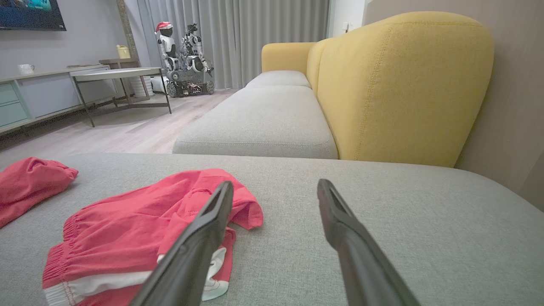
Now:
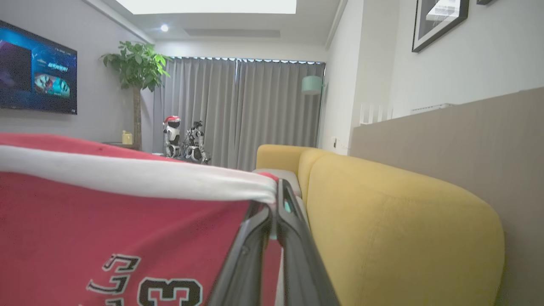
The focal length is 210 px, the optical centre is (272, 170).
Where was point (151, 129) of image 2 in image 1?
[143, 41]
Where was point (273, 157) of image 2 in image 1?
[279, 58]
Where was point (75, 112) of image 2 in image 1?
[63, 28]
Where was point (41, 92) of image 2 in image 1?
[21, 6]
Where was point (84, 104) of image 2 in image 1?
[69, 18]
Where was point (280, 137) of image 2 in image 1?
[285, 36]
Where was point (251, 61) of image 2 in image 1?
out of view
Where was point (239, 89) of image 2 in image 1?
out of view
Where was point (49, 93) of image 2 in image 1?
[29, 7]
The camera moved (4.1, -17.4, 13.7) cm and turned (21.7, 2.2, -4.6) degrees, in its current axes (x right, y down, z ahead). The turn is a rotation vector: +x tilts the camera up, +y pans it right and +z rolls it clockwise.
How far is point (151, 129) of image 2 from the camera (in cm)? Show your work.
Same point in image 1: (143, 41)
Lens distortion: small
Without the rotation = (143, 41) rotated by (-21.7, -2.2, 4.6) degrees = (158, 123)
Parallax in x = 158 - 151 = 7 px, too small to triangulate
Depth by eye ≈ 379.6 cm
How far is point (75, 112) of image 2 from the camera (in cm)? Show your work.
Same point in image 1: (63, 28)
Lens distortion: too large to triangulate
Depth by eye ≈ 232.3 cm
